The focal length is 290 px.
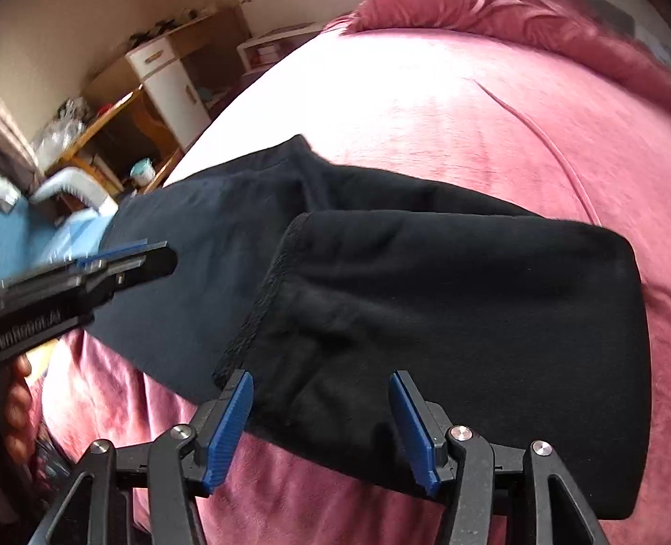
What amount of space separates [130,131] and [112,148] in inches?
8.78

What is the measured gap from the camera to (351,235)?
0.576ft

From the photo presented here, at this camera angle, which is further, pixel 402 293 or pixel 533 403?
pixel 402 293

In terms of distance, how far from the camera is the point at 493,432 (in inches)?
4.33

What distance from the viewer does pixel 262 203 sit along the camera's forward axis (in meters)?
0.228

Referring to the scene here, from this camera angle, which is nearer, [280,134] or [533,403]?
[533,403]

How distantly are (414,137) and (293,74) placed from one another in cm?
38.7

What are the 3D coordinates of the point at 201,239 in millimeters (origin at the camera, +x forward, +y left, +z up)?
(227, 111, 29)

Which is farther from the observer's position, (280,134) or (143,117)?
(143,117)

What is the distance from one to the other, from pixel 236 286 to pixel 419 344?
0.127 metres

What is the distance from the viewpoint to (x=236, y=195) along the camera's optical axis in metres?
0.242

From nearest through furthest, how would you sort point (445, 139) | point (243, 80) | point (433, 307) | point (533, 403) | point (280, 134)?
1. point (533, 403)
2. point (433, 307)
3. point (445, 139)
4. point (280, 134)
5. point (243, 80)

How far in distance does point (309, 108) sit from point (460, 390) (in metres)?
0.367

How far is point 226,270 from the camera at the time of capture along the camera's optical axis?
0.674 ft

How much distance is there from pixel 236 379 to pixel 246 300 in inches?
3.45

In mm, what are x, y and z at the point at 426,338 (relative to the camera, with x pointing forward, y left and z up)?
(145, -48, -34)

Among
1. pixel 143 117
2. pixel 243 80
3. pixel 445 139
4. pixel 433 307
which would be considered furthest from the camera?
pixel 243 80

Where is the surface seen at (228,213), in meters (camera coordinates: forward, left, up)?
(0.233, 0.090, 0.051)

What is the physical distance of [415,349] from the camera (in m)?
0.143

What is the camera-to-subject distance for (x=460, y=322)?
0.145m

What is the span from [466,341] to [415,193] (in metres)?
0.109

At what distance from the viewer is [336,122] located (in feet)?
1.009

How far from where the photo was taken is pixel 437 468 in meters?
0.063
